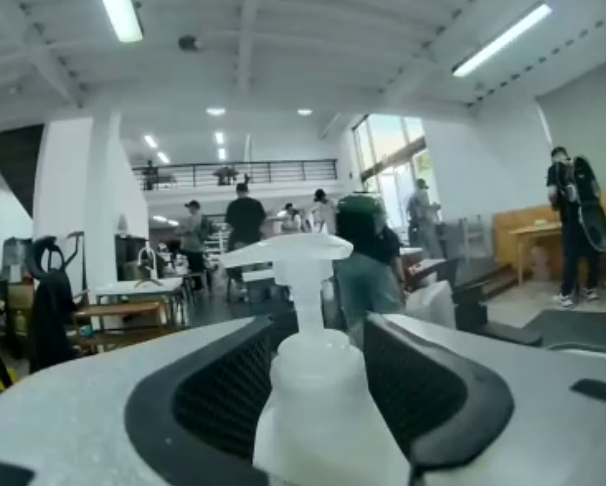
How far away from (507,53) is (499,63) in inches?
8.96

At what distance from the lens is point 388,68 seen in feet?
7.829

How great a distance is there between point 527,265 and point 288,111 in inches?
155.25

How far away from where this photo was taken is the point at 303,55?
207.2cm

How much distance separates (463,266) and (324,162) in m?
3.047

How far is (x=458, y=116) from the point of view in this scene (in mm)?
3376

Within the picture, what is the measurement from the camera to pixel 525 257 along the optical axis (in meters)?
2.879

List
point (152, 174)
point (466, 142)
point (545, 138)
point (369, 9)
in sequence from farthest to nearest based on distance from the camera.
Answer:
point (152, 174), point (466, 142), point (545, 138), point (369, 9)

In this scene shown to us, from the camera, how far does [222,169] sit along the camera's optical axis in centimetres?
436.2

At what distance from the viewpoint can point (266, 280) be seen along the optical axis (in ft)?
7.231

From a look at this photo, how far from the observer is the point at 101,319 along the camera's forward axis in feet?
5.810

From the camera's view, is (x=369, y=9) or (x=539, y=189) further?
(x=539, y=189)

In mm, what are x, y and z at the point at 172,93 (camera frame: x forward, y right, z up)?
(2213, -1439, 1551)

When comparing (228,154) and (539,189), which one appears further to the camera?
(228,154)

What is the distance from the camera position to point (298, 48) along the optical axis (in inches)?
77.33

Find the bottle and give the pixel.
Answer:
[321, 432]

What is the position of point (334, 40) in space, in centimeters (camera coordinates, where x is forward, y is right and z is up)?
(185.5, 28.6, 188.7)

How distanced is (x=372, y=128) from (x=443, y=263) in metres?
3.536
